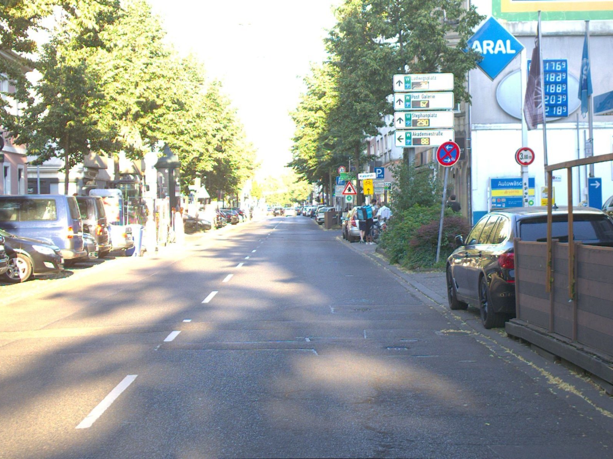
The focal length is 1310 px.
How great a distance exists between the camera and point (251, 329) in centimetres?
1662

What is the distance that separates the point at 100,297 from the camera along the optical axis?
23726 millimetres

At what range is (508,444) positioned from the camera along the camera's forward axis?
27.9 ft

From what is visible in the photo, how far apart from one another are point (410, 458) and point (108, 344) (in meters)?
7.64

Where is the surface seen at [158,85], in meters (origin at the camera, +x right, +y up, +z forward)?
(-6.30, 6.06, 55.82)

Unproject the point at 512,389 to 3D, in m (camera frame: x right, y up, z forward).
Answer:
(1.77, -1.36, 11.26)

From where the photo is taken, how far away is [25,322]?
62.7 feet

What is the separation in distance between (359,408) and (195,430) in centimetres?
158

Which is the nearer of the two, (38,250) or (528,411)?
(528,411)

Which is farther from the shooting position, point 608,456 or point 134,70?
point 134,70

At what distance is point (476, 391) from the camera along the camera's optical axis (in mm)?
11003

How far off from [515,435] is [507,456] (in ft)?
2.25

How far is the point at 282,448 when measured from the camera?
328 inches

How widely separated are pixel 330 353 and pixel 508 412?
13.5ft

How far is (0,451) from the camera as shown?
8408 millimetres

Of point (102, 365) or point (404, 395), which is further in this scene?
point (102, 365)

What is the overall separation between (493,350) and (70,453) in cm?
678

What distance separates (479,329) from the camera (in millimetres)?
16734

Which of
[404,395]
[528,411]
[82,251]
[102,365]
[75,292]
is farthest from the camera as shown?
[82,251]

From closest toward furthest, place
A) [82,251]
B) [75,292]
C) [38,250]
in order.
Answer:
[75,292] → [38,250] → [82,251]

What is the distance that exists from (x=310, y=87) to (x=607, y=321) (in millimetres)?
56465

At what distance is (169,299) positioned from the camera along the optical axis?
2206 centimetres

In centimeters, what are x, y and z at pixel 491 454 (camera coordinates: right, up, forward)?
(116, -141, 822)
